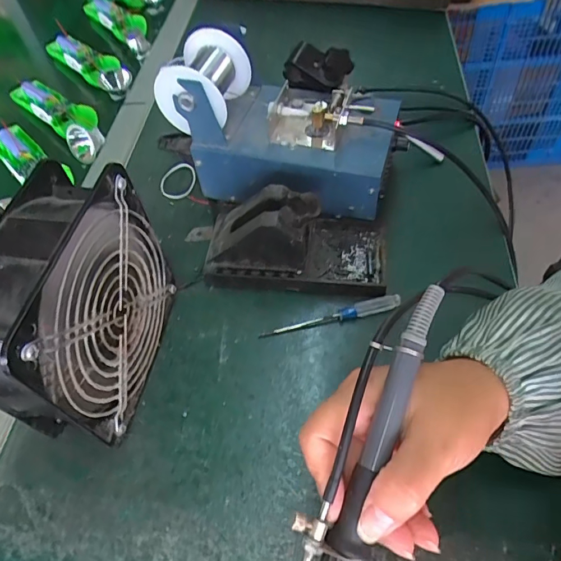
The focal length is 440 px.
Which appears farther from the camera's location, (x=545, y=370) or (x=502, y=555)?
(x=502, y=555)

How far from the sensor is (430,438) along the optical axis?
208 mm

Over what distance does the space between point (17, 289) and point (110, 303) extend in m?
0.060

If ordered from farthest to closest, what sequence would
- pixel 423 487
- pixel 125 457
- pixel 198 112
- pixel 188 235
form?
pixel 188 235
pixel 198 112
pixel 125 457
pixel 423 487

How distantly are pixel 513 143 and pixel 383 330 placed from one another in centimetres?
149.4

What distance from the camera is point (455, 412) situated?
217 millimetres

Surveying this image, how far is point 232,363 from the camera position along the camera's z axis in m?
0.359

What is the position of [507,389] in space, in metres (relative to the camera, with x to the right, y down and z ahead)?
(0.122, 0.058, 0.239)

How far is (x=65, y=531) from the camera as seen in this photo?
0.295m

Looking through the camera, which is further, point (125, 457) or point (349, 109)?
point (349, 109)

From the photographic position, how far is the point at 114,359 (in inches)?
11.84

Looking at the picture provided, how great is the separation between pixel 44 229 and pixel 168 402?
0.523 feet

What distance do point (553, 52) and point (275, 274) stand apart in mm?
1247

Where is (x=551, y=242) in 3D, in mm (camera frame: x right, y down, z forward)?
(680, -95, 1116)

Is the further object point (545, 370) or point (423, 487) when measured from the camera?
point (545, 370)

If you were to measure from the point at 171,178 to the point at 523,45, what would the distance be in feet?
3.663

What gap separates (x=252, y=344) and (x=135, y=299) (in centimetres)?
10.2

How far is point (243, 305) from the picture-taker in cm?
39.3

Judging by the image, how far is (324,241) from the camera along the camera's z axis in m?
0.419

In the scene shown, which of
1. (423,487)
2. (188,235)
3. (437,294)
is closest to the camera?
(423,487)

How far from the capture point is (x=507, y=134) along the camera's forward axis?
1.425m

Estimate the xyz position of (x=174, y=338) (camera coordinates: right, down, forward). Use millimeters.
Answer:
(-89, 48, 374)

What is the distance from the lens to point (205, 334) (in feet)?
1.228
